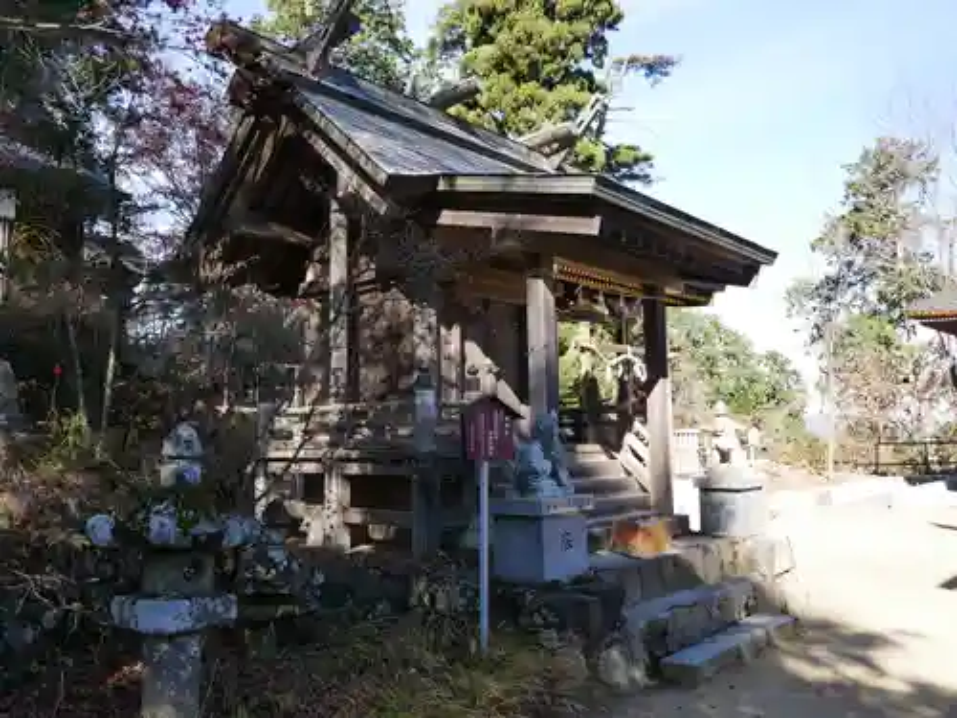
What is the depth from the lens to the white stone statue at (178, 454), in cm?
425.4
